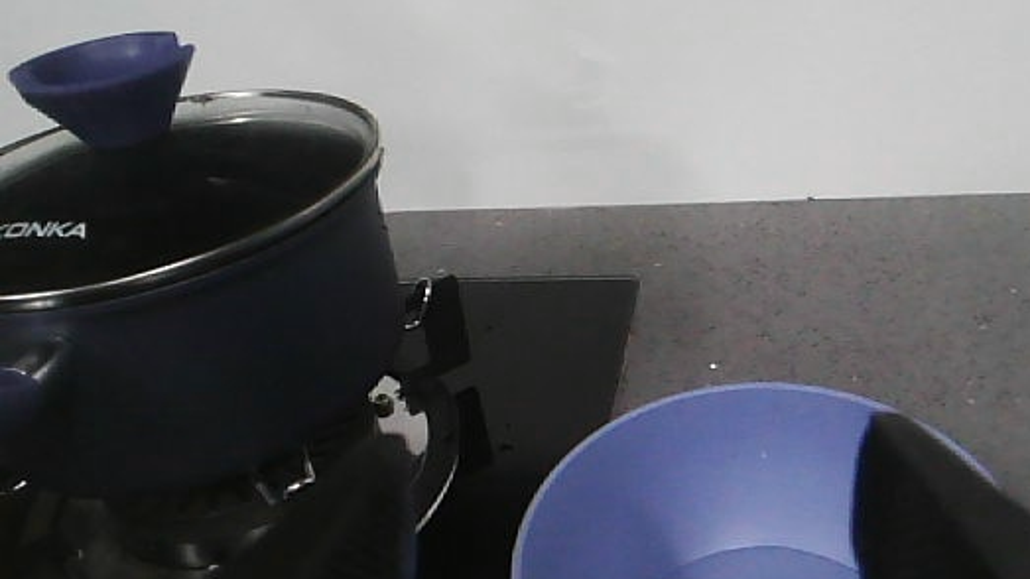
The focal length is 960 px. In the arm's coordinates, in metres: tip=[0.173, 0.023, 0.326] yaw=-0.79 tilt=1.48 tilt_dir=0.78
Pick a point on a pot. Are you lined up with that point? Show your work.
Pot: pixel (203, 300)
Going straight down, the gripper lands: below the image
Error right in the image ≈ -0.139 m
Error up in the image ≈ 0.175 m
Image right, in the arm's axes = (cos(yaw), sin(yaw)) = (cos(-0.79), sin(-0.79)) = (0.704, -0.710)
Image up, in the arm's axes = (-sin(yaw), cos(yaw)) = (0.710, 0.704)
Move = error right * image right + error up * image up = -0.139 * (0.704, -0.710) + 0.175 * (0.710, 0.704) = (0.026, 0.222) m
Target = tip + move = (0.173, 0.023) + (0.026, 0.222) = (0.199, 0.245) m
Distance to move = sqrt(0.026^2 + 0.222^2) = 0.224 m
Lined up (within 0.02 m)? 0.224 >= 0.02, so no
